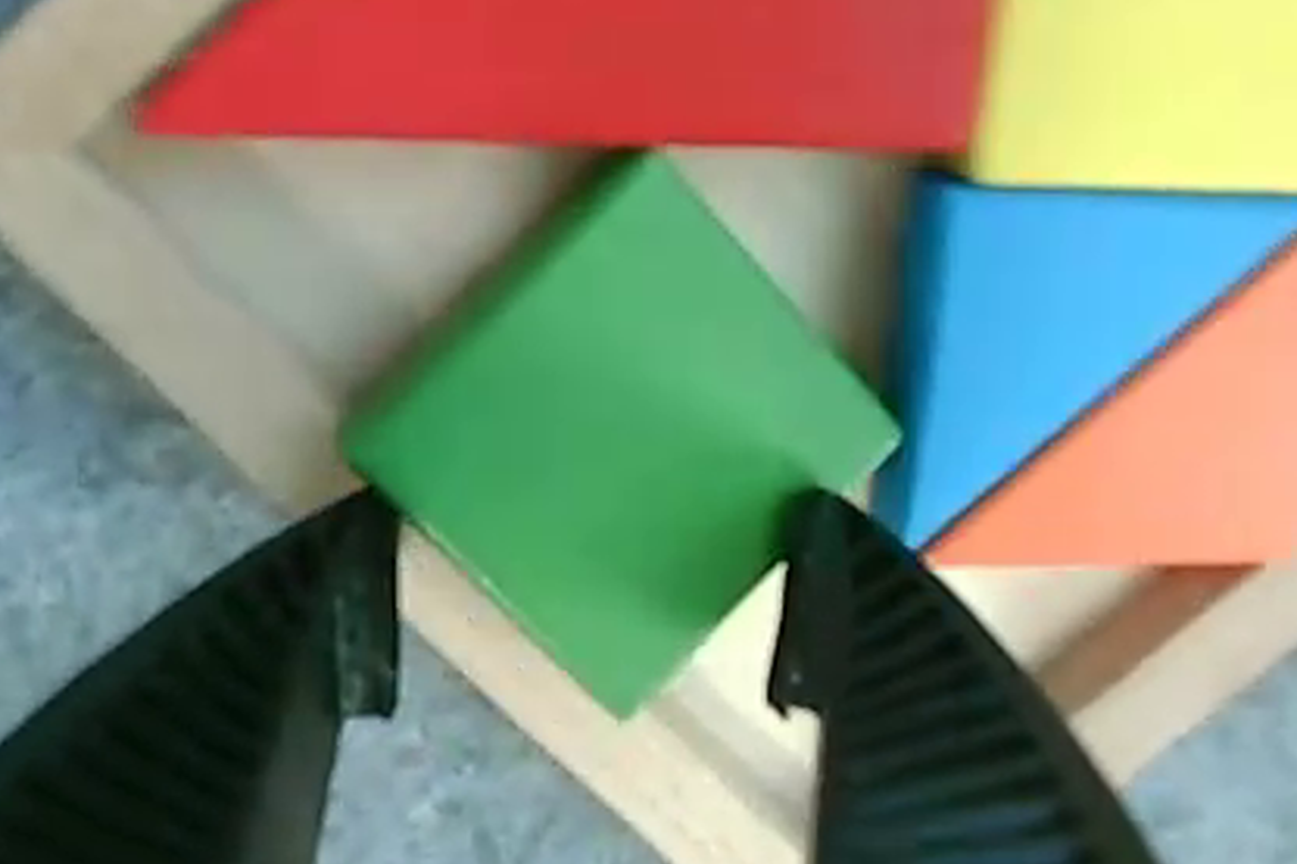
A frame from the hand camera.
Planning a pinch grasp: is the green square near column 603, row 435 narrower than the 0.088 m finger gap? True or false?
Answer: true
